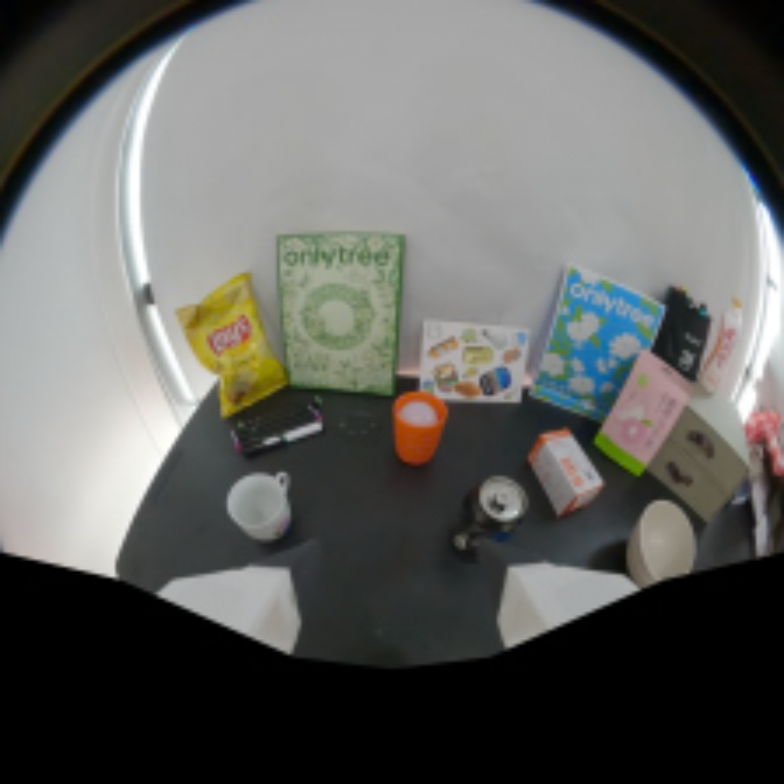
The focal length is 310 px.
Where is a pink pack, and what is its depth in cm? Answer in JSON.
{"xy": [645, 386], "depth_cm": 39.3}
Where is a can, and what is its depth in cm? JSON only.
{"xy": [495, 509], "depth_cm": 28.2}
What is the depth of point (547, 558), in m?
0.328
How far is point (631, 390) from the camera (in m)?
0.416
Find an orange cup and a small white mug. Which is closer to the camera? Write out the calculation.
Orange cup: pixel (414, 446), depth ≈ 42.0 cm
Small white mug: pixel (257, 505), depth ≈ 35.4 cm
Depths: 35.4 < 42.0
Closer to the camera: small white mug
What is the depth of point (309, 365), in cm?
55.5
